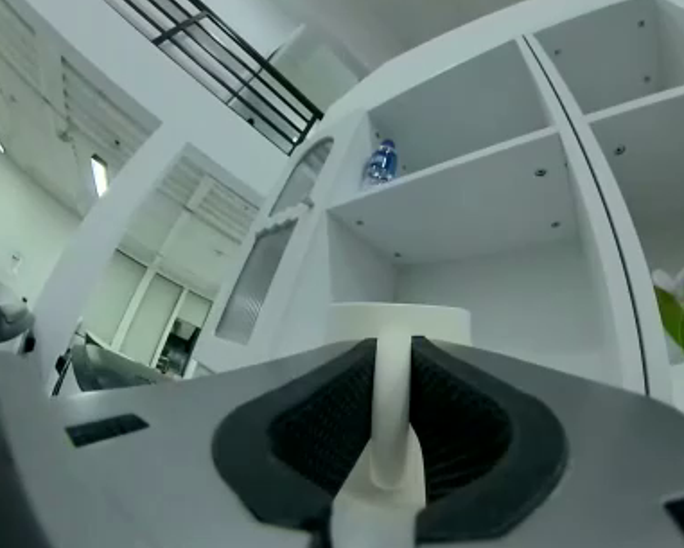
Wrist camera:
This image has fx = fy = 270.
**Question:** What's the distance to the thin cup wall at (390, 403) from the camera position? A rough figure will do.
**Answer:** It's roughly 12 cm from the lens.

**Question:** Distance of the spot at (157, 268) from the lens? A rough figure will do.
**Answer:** The spot at (157, 268) sits about 540 cm away.

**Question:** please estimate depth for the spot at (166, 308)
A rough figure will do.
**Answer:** Roughly 593 cm.

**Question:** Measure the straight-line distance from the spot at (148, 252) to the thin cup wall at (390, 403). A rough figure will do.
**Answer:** My estimate is 602 cm.

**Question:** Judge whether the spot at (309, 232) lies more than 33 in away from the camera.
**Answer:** No.

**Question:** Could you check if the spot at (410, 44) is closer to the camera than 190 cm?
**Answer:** No.

